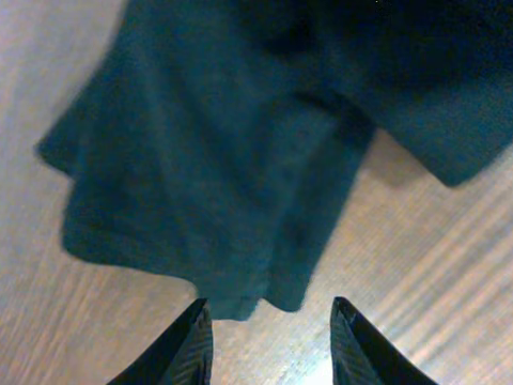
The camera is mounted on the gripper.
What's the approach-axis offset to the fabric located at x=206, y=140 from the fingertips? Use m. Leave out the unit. 0.084
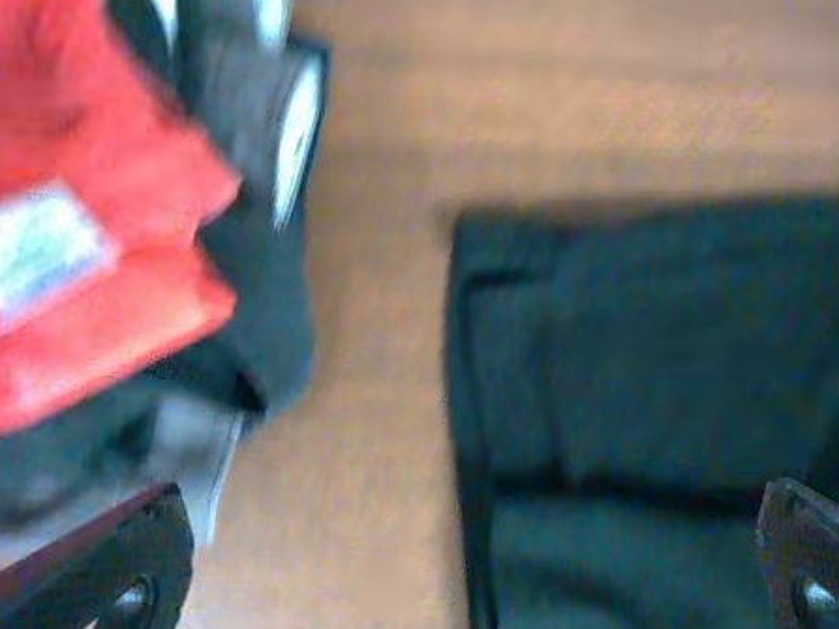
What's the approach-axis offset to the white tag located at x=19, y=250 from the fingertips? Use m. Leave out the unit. 0.089
